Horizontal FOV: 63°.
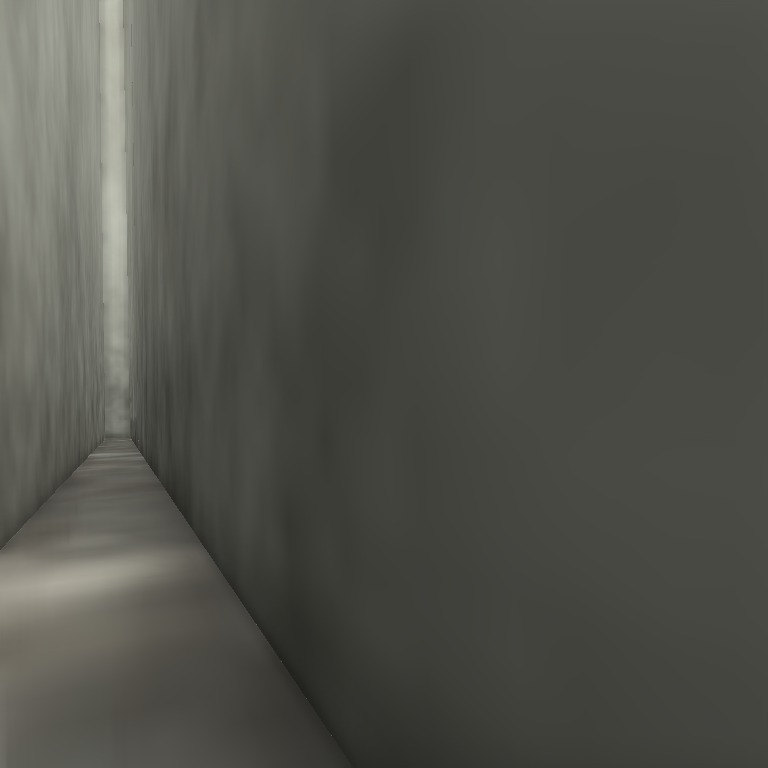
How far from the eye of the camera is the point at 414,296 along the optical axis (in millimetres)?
136

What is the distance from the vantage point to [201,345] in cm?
48.7

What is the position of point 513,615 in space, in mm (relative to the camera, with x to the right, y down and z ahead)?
(21, 38, 103)

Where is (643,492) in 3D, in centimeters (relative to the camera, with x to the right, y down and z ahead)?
(3.2, 1.3, 7.7)

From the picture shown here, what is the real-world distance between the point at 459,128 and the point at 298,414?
5.16 inches

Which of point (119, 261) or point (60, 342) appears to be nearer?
point (60, 342)

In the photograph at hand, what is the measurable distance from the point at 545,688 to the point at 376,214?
4.32 inches

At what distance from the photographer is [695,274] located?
0.07m

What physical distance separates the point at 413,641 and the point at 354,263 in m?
0.10

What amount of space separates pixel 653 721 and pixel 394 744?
0.09 m

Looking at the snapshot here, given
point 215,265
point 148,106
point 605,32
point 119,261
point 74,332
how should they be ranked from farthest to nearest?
point 119,261
point 74,332
point 148,106
point 215,265
point 605,32

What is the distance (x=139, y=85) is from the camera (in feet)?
5.38

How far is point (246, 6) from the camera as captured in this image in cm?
30.3

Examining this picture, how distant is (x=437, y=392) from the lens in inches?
4.97

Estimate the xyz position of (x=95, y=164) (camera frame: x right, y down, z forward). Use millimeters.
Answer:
(-1372, -1044, 2973)

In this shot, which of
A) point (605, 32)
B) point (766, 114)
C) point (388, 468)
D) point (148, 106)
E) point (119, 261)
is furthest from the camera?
point (119, 261)

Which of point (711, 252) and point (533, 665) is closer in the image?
point (711, 252)

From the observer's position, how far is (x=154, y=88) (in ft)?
3.34

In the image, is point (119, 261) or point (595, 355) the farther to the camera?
point (119, 261)

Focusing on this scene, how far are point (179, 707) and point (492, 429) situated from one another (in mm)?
176

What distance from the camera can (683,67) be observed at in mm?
71

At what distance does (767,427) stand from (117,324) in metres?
4.51

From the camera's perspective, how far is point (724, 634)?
6.7 cm
